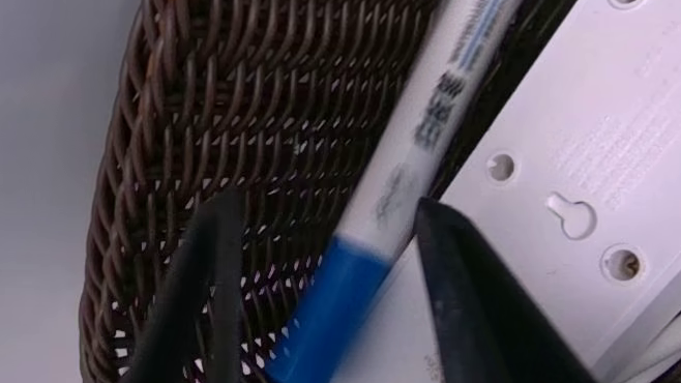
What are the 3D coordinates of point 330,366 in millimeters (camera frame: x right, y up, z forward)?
(-3, -44, 167)

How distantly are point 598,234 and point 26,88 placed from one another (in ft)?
0.48

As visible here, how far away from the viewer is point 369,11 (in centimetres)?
18.8

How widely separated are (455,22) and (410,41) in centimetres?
3.9

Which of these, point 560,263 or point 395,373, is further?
point 395,373

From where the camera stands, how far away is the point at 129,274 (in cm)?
18.5

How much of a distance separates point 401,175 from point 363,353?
4.5 cm

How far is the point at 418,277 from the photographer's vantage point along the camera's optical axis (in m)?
0.16

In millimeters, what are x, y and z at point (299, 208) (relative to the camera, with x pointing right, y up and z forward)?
(-14, -6, 217)

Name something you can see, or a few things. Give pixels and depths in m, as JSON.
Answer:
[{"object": "white marker pen", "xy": [437, 102], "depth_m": 0.167}]

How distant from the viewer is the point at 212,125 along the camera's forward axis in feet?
0.57

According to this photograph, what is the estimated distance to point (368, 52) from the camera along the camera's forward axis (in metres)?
0.20

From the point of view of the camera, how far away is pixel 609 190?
13.6 centimetres

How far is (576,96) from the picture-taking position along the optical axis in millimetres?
142

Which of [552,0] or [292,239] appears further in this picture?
[292,239]

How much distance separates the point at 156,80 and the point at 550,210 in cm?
9.3

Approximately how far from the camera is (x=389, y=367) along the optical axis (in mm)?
162

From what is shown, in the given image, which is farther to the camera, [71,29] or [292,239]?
[292,239]
